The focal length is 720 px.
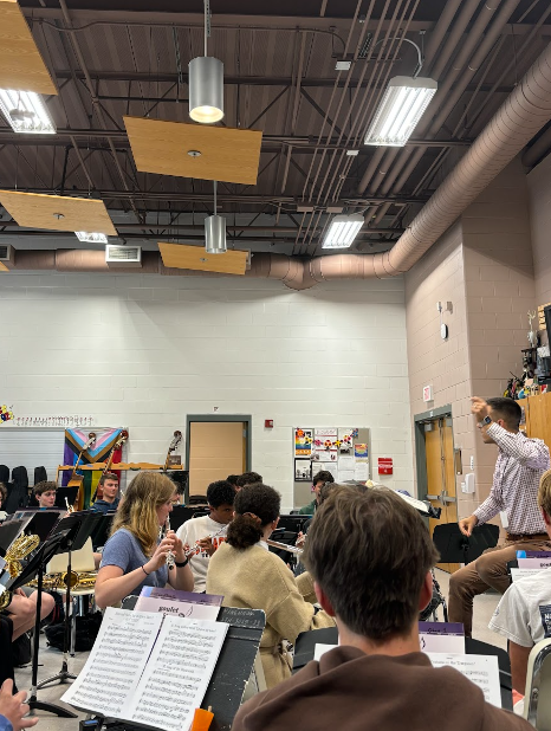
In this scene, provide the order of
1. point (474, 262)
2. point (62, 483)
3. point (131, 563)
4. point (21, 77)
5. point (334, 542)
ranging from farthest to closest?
1. point (62, 483)
2. point (474, 262)
3. point (21, 77)
4. point (131, 563)
5. point (334, 542)

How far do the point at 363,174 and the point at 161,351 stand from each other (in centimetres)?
432

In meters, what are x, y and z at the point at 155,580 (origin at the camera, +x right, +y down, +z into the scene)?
(-0.61, 1.09, 3.72)

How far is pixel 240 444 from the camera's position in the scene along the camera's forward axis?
1306cm

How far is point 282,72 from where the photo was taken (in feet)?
25.0

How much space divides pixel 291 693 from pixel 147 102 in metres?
8.28

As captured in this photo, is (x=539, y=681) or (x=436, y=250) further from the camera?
(x=436, y=250)

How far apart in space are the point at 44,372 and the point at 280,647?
917 centimetres

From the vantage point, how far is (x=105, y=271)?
10899 mm

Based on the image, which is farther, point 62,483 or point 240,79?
point 62,483

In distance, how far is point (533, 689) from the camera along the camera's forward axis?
2149 millimetres

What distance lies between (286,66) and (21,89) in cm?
314

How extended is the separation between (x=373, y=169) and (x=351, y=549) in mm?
8090

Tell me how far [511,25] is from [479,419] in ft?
13.7

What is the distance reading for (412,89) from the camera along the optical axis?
226 inches

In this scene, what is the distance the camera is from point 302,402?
38.2 feet

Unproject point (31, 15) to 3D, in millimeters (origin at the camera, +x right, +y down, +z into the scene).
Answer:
(-2133, -3052, 6017)

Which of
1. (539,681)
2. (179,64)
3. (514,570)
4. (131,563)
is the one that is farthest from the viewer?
(179,64)

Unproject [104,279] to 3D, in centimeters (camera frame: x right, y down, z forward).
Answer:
(-283, -142, 1171)

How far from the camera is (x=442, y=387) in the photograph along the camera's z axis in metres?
9.99

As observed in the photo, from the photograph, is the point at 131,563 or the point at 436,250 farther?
the point at 436,250

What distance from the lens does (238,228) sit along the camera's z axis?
10.8 metres

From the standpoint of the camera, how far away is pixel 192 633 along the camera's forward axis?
2204 mm
